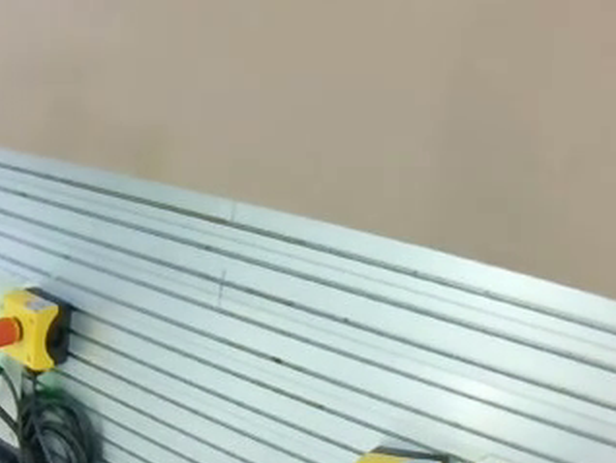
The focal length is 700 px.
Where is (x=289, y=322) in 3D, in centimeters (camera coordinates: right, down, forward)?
(-1.7, 8.7, 67.1)

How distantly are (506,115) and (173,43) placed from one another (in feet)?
0.879

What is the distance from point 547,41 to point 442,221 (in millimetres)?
133

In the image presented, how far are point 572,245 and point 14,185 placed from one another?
70.4 centimetres

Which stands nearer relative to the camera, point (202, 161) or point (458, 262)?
point (202, 161)

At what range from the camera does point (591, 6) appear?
38.8cm

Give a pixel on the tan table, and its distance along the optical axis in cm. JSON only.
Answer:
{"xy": [415, 43], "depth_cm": 44.4}

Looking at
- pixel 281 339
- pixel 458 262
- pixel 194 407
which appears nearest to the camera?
pixel 458 262

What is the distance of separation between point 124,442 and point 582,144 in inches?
24.85

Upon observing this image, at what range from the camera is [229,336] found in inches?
27.86

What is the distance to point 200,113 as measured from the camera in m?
0.533

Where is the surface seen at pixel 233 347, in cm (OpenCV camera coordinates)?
(-7.5, 11.8, 70.5)

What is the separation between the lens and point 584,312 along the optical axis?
534mm

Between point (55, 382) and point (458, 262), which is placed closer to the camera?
point (458, 262)

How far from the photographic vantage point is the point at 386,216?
1.532 feet

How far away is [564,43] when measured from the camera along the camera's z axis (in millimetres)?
399

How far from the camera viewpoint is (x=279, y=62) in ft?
1.625

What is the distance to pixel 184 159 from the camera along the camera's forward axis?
0.543m
